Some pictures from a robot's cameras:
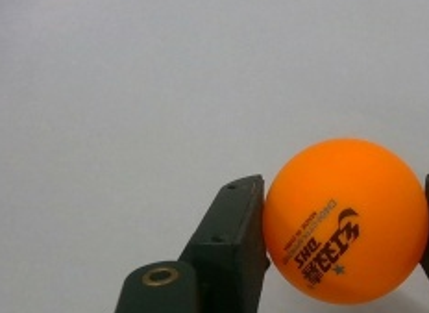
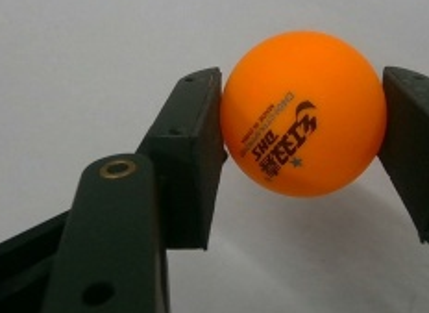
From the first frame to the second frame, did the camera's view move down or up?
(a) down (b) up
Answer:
a
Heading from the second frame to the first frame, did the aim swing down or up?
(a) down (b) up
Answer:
b
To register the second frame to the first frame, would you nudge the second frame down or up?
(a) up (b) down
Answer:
b
